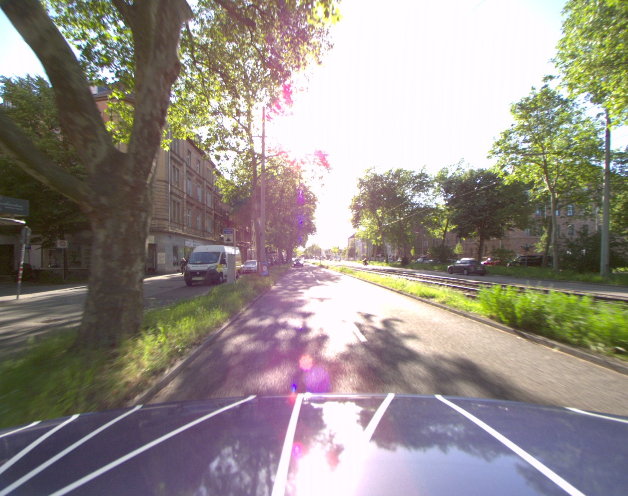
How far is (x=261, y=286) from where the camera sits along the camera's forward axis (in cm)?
1226

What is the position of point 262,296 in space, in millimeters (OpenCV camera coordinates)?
(-2240, 2062, 11163)

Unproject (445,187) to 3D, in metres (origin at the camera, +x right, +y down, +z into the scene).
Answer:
(17.48, -8.12, 37.60)

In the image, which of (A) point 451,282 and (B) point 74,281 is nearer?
(A) point 451,282

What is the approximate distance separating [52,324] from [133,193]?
668 cm

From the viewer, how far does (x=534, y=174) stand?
84.5ft

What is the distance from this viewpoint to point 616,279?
17.1 metres

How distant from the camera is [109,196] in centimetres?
336

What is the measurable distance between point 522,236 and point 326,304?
58549mm

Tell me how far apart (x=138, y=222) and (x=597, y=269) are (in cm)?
3103

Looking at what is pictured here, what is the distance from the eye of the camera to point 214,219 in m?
39.7

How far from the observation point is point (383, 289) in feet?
43.2

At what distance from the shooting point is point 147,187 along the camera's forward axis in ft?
13.7

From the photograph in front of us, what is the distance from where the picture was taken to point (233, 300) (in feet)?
28.8

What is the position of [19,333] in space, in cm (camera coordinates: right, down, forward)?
(-712, 207, 601)

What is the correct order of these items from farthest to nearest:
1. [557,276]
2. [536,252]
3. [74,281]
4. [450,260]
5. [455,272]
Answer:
[536,252]
[450,260]
[455,272]
[557,276]
[74,281]

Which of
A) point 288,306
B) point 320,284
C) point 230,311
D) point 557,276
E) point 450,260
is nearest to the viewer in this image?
point 230,311

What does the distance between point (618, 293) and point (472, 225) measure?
22732mm

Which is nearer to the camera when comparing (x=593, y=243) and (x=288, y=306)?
(x=288, y=306)

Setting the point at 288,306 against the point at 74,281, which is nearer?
the point at 288,306

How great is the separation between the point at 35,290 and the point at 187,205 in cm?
1733

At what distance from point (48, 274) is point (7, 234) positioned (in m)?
8.32

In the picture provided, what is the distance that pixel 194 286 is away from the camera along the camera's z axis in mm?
15446
